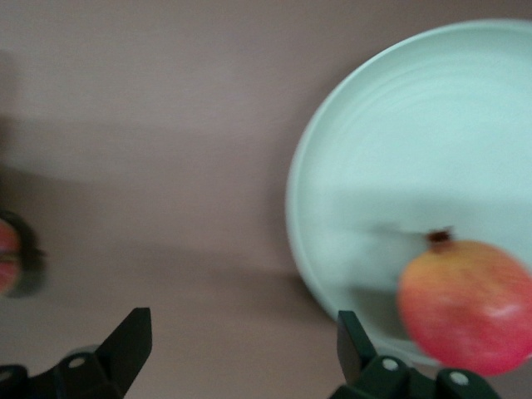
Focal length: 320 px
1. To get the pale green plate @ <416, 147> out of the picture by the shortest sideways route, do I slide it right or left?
Right.
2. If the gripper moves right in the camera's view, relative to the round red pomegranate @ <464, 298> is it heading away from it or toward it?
Toward it.
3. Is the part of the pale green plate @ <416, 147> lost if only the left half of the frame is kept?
Yes.
